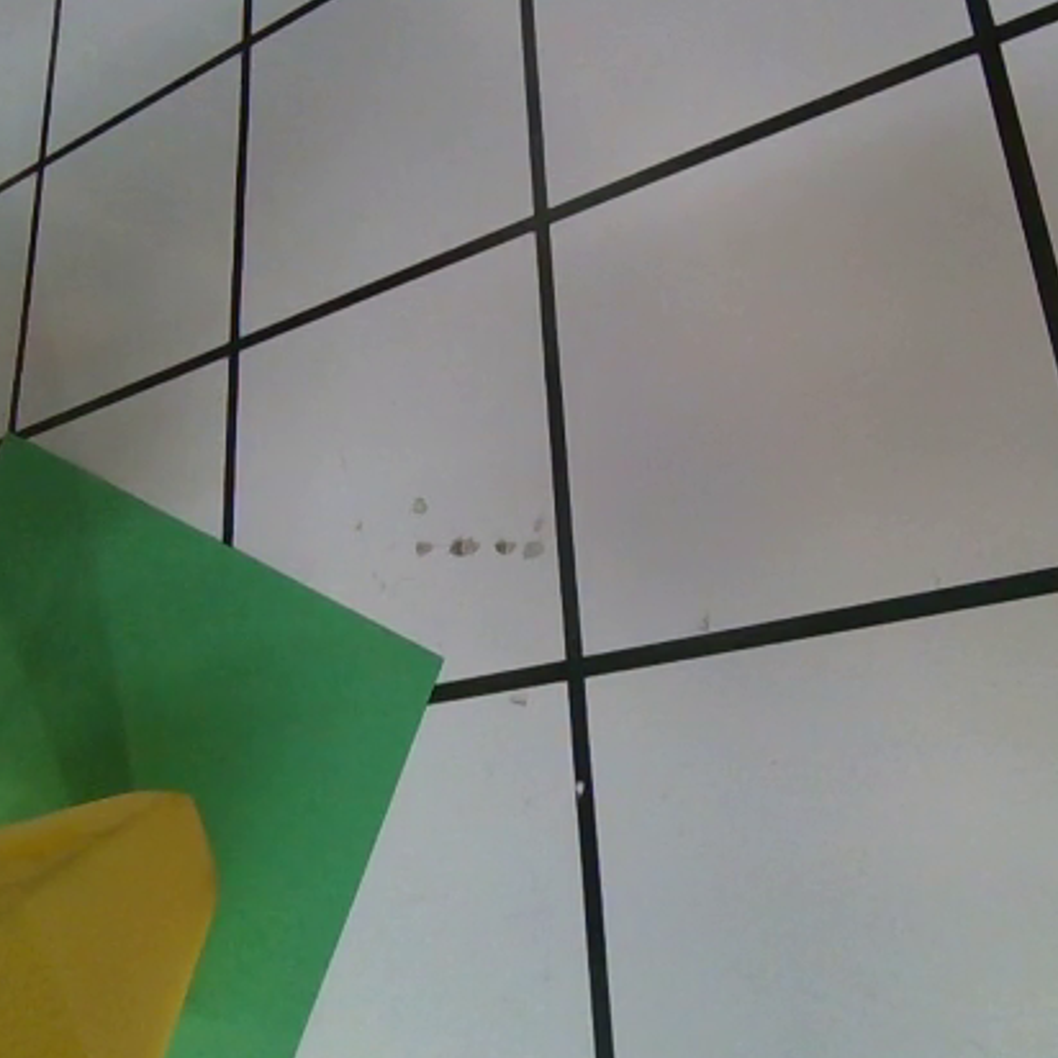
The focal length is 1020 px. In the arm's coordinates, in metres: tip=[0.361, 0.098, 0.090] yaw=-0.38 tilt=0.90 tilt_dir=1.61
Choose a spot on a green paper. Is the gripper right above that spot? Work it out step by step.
Green paper: at (104, 653)
Where the gripper would land: (930, 825)
Gap right in the image ~ -0.214 m
Gap up in the image ~ 0.045 m
Image right, in the arm's axes = (cos(yaw), sin(yaw)) = (cos(-0.38), sin(-0.38)) = (0.929, -0.371)
Image up, in the arm's axes = (-sin(yaw), cos(yaw)) = (0.371, 0.929)
Move = gap right * image right + gap up * image up = -0.214 * (0.929, -0.371) + 0.045 * (0.371, 0.929) = (-0.182, 0.121) m
Goal = tip + move = (0.361, 0.098) + (-0.182, 0.121) = (0.179, 0.219) m
Distance to move = sqrt((-0.182)**2 + 0.121**2) = 0.219 m
Lined up (within 0.02 m)? 0.219 >= 0.02, so no
